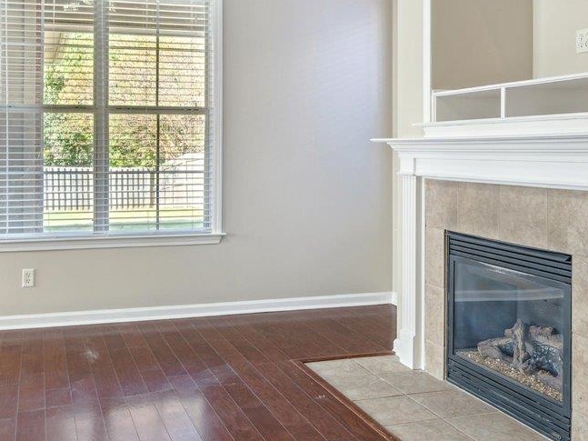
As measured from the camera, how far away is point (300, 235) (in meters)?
5.22

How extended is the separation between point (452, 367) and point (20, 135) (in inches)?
119

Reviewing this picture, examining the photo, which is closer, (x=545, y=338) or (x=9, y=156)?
(x=545, y=338)

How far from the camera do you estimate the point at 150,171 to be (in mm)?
4809

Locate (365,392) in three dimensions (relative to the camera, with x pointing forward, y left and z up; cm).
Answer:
(353, -34, -83)

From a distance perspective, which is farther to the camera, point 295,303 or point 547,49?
point 295,303

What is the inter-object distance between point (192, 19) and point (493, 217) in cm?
264

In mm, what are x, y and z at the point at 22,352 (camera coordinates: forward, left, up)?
(4060, 1617, -778)

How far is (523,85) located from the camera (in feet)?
9.50

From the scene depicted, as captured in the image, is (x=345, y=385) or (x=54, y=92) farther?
(x=54, y=92)

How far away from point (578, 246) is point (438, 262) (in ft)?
3.27

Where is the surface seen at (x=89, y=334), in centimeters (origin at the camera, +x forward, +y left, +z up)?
(448, 134, -73)

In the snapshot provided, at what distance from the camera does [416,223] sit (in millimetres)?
3792

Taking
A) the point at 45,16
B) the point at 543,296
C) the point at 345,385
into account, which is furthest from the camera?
the point at 45,16

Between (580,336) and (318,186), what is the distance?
8.90 feet

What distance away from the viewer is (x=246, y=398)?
3.41 m

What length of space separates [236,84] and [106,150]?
105 centimetres

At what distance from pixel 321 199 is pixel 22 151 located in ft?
7.16

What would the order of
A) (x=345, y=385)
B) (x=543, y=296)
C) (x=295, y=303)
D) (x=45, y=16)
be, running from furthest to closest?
(x=295, y=303), (x=45, y=16), (x=345, y=385), (x=543, y=296)

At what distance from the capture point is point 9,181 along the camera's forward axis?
14.6 ft

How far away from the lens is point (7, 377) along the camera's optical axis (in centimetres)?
361

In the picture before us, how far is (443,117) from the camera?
11.8 ft

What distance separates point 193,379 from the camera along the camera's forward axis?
3.66 metres
